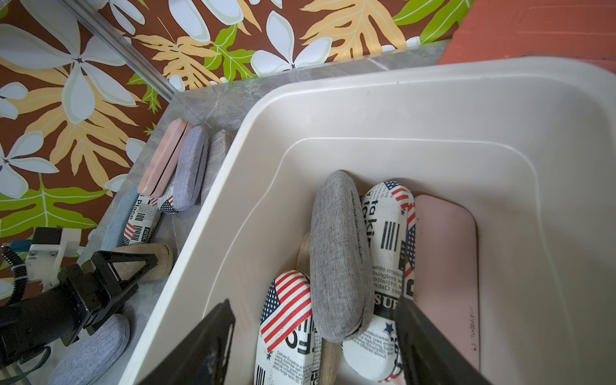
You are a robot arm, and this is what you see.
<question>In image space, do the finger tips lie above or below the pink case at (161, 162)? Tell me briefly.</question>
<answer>In the picture, the finger tips are below the pink case at (161, 162).</answer>
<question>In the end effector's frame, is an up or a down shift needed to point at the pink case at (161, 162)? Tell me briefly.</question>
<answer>Go down.</answer>
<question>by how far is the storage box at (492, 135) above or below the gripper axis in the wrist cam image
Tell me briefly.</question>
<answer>I'd say 0.054 m up.</answer>
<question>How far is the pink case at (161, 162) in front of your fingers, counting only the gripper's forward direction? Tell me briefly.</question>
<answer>Looks like 0.336 m.</answer>
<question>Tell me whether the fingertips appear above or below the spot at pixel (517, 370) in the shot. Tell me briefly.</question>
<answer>In the shot, the fingertips are above the spot at pixel (517, 370).</answer>
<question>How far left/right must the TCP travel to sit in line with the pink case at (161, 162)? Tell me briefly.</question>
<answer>0.287 m left, approximately.</answer>
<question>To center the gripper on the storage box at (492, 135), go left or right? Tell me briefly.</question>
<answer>Looks like right.</answer>
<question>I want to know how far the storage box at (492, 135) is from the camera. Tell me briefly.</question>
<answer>That's 0.149 m.</answer>
